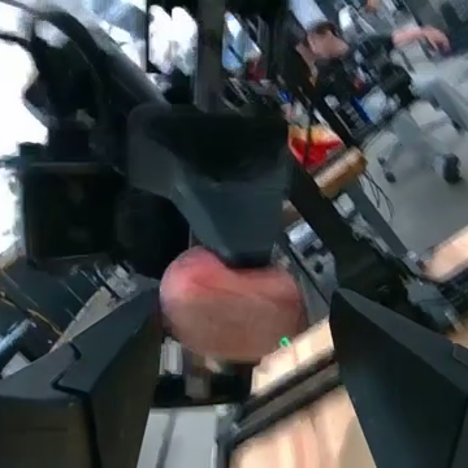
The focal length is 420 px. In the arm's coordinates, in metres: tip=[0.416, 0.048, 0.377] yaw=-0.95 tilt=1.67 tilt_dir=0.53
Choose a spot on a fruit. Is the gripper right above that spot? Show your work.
Fruit: pixel (226, 306)
Where the gripper would land: (254, 311)
Error right in the picture ≈ -0.004 m
Error up in the picture ≈ -0.001 m
Picture right, in the arm's axes = (cos(yaw), sin(yaw)) = (cos(-0.95), sin(-0.95)) = (0.582, -0.813)
Picture up, in the arm's axes = (-sin(yaw), cos(yaw)) = (0.813, 0.582)
Move = error right · picture right + error up · picture up = -0.004 · (0.582, -0.813) + (-0.001) · (0.813, 0.582) = (-0.003, 0.003) m
New position = tip + move = (0.416, 0.048) + (-0.003, 0.003) = (0.413, 0.051) m
Distance to move = √((-0.003)² + 0.003²) = 0.004 m
Lined up (within 0.02 m)? 0.004 < 0.02, so yes
